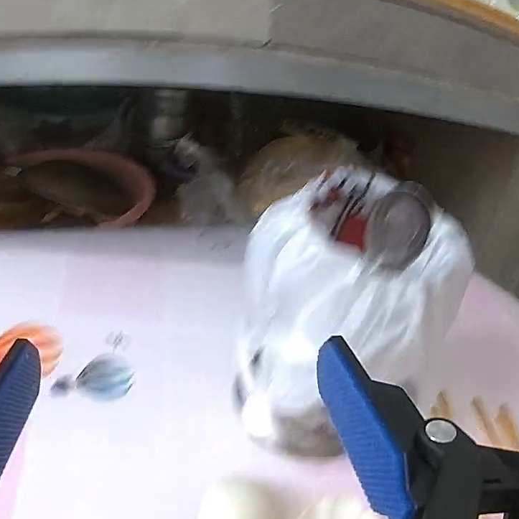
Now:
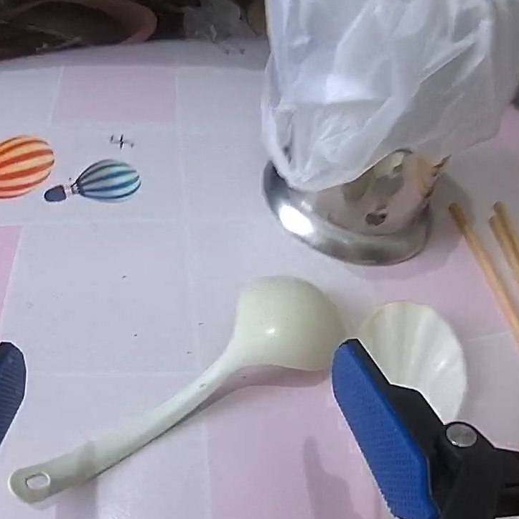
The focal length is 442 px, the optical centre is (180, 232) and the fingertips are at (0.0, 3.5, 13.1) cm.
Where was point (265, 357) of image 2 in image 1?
out of view
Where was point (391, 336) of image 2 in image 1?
out of view
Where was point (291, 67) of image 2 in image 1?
[261, 325]
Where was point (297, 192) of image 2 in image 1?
[259, 399]
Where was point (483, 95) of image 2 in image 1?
[412, 358]
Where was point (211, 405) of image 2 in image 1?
out of view
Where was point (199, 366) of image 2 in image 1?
out of view
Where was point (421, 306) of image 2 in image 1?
[348, 500]
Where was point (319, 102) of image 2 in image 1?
[281, 353]
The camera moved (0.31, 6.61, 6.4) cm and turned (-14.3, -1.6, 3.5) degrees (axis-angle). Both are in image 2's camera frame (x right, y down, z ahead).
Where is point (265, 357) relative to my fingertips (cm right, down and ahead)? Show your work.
Same point in image 1: out of view, so can't triangulate
Estimated depth: about 17.8 cm
Right of the camera: about 3.6 cm
Down from the camera: about 5.3 cm
Offset = (right, down, depth) - fingertips = (3.6, 5.3, 17.8) - (0.0, 3.5, 13.1) = (3.6, 1.8, 4.7) cm
Would the fingertips close on that exact spot? no
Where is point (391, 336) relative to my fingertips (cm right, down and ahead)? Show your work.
Same point in image 1: out of view, so can't triangulate
Estimated depth: about 19.7 cm
Right of the camera: about 10.5 cm
Down from the camera: about 5.2 cm
Offset = (right, down, depth) - fingertips = (10.5, 5.2, 19.7) - (0.0, 3.5, 13.1) = (10.5, 1.7, 6.6) cm
Would the fingertips close on that exact spot? no
